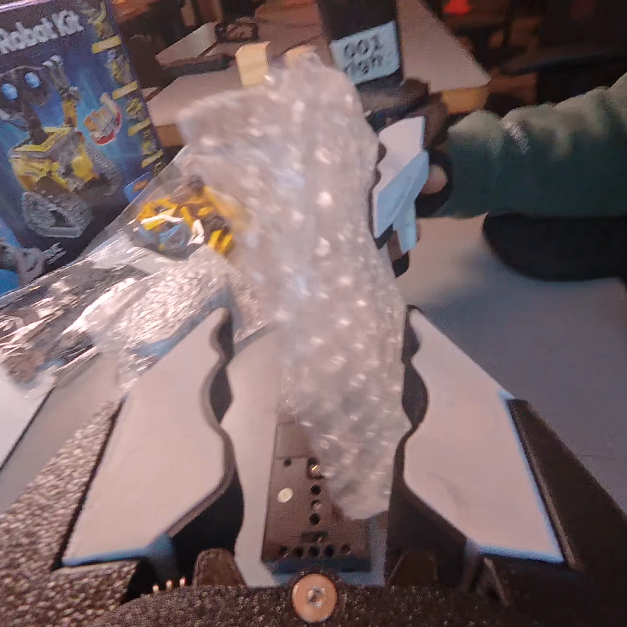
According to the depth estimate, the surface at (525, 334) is 305 millimetres from the camera.
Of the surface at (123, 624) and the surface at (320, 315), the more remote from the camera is the surface at (320, 315).
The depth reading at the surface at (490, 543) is 58 millimetres.
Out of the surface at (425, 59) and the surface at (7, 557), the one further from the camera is the surface at (425, 59).
